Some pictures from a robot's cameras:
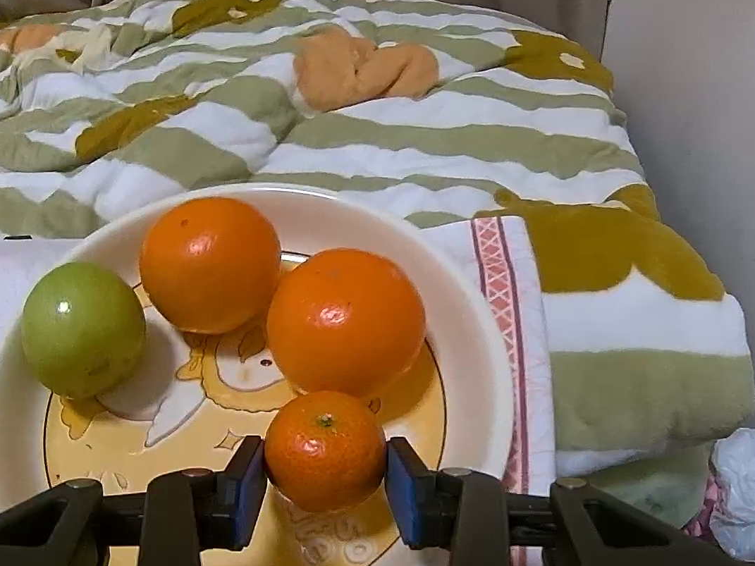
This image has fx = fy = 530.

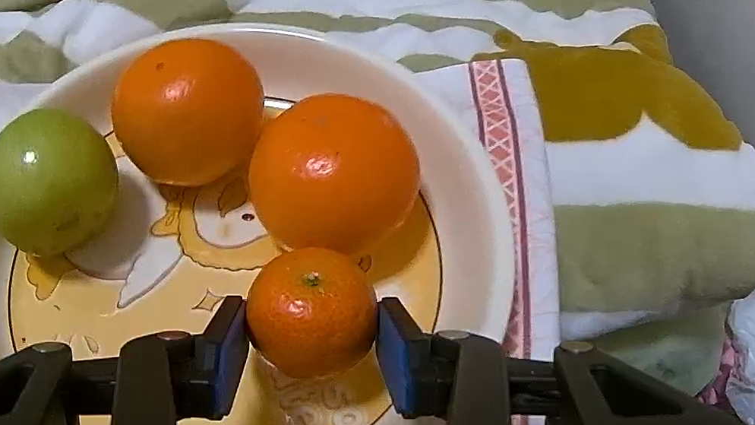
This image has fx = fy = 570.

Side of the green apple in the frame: left.
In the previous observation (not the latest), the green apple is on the left.
